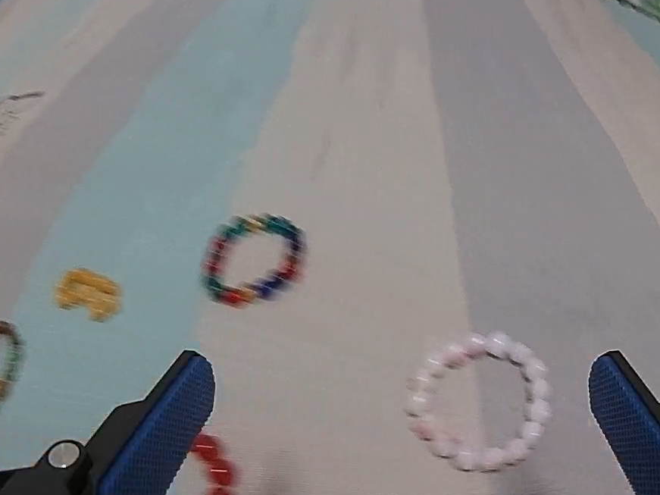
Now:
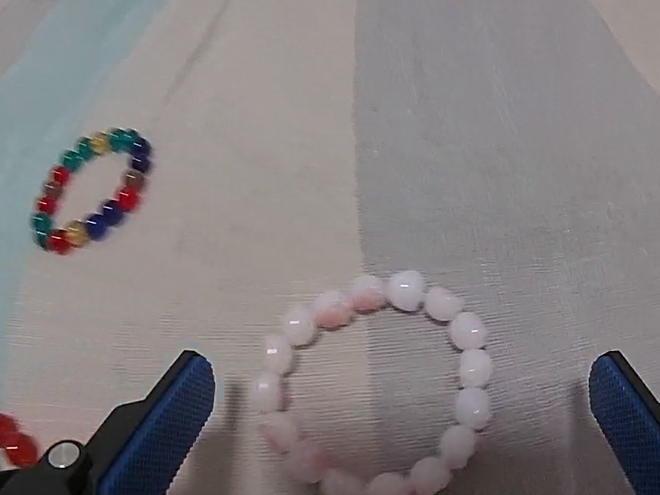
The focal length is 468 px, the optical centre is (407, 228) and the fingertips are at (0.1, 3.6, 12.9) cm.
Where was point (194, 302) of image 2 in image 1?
[357, 350]
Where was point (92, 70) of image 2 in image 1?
[222, 155]
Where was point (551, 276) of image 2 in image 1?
[581, 340]
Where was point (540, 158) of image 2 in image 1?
[574, 263]
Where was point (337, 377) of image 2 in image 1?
[459, 394]
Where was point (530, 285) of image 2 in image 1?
[568, 345]
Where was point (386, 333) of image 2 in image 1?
[486, 371]
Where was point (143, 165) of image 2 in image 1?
[299, 247]
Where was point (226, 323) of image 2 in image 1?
[382, 362]
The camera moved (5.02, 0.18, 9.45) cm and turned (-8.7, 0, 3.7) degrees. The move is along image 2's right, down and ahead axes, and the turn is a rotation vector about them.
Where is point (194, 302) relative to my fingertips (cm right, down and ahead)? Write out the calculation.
Match in image 1: (357, 350)
Lens distortion: too large to triangulate
Depth ≈ 14.7 cm
Right of the camera ≈ -7.3 cm
Down from the camera ≈ 2.5 cm
Offset = (right, down, depth) - fingertips = (-7.3, 2.5, 14.7) - (0.1, 3.6, 12.9) = (-7.4, -1.1, 1.8) cm
Is that point where the fingertips would close? no
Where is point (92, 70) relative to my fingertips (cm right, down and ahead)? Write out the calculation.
Match in image 1: (222, 155)
Lens distortion: too large to triangulate
Depth ≈ 23.3 cm
Right of the camera ≈ -19.8 cm
Down from the camera ≈ -9.9 cm
Offset = (right, down, depth) - fingertips = (-19.8, -9.9, 23.3) - (0.1, 3.6, 12.9) = (-19.9, -13.5, 10.4) cm
Is that point where the fingertips would close? no
